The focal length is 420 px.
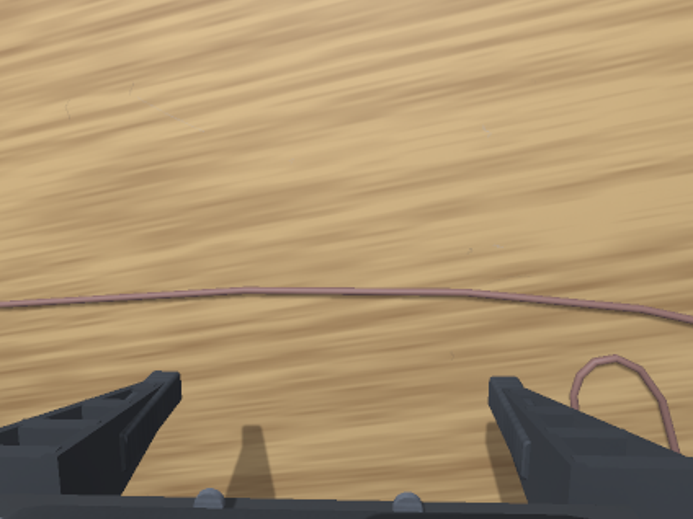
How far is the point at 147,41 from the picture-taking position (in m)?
0.158

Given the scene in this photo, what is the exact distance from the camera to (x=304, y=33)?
0.148 m

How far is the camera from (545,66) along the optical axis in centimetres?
13.8

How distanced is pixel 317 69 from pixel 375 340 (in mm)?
110

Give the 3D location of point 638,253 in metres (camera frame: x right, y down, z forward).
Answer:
(0.109, -0.002, 0.150)

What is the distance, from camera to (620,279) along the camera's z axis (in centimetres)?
15.4

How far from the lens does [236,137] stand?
6.42 inches

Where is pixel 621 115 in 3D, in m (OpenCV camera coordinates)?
(0.098, -0.051, 0.138)

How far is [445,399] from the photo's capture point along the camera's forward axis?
178 mm

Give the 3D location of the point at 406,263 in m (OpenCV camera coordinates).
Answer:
(0.024, 0.001, 0.166)

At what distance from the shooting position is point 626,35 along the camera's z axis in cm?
13.1

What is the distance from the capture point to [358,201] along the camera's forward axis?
0.162 meters

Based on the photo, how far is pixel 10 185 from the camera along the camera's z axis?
7.26 inches
